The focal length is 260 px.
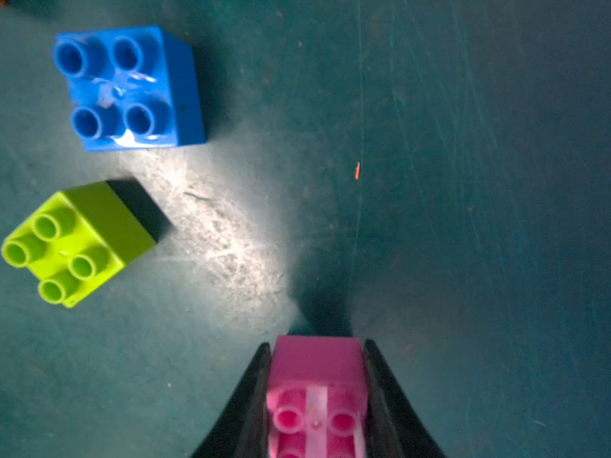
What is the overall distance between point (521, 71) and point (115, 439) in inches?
9.80

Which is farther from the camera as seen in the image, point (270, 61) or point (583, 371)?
point (583, 371)

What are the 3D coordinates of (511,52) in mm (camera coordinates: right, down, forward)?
(71, -56, 85)

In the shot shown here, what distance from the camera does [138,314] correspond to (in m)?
0.123

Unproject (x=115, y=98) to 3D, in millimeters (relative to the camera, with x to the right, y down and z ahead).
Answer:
(-58, -37, 79)

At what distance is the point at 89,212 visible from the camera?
0.305ft

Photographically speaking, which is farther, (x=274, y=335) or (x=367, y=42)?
(x=274, y=335)

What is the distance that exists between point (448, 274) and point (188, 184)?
11.4cm

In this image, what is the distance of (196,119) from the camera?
0.093 metres

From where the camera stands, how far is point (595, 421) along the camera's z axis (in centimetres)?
12.8

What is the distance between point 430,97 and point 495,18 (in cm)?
2.9

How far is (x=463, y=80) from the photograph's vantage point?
0.290 feet

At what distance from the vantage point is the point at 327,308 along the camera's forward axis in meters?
0.117

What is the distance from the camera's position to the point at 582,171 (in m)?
0.095

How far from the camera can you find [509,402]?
0.417 feet

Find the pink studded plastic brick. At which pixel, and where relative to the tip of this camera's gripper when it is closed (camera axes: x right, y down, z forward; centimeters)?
(317, 368), offset (0.2, -0.9, -1.8)

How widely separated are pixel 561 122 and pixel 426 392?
0.122m

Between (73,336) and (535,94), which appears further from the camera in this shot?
(73,336)
